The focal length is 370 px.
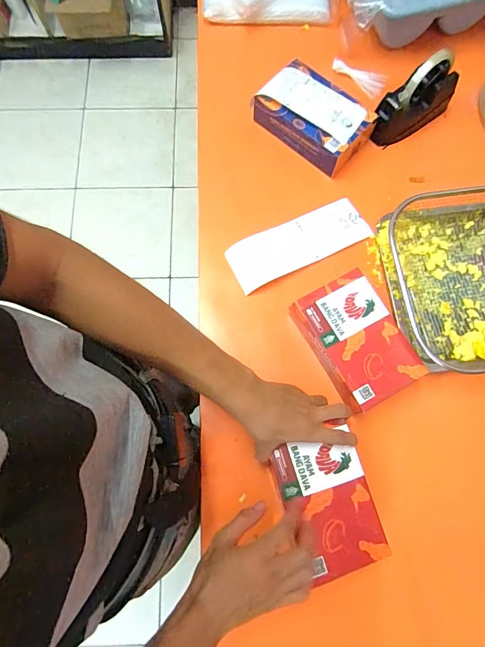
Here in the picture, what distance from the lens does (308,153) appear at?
0.62 metres

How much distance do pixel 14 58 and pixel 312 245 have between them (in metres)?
1.81

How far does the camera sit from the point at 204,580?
0.37 m

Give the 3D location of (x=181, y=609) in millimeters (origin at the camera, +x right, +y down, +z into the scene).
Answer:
(-60, 277, 355)

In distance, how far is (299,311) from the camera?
0.52 meters

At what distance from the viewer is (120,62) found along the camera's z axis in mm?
1598

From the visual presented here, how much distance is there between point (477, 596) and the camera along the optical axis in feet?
1.58

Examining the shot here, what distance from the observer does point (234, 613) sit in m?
0.36

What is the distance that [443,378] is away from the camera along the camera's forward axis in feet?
1.77

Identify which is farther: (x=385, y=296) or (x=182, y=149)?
(x=182, y=149)

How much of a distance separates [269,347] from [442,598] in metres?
0.41

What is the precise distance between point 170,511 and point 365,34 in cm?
80.3

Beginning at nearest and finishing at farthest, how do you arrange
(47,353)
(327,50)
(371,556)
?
(47,353) < (371,556) < (327,50)

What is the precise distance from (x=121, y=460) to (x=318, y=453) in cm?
27.9

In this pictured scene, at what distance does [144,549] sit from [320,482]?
217 mm

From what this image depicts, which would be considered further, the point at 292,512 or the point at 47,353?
the point at 292,512

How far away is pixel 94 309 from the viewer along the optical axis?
0.33 m

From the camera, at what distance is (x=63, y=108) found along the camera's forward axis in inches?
61.42

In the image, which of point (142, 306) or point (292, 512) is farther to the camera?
point (292, 512)

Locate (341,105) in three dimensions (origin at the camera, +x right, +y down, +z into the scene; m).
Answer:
(0.161, -0.352, 0.602)

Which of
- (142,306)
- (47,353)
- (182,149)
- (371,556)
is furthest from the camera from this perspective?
(182,149)

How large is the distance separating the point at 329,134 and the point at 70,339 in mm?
506

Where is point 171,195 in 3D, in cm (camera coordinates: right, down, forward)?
(-28.8, -51.5, 150.3)
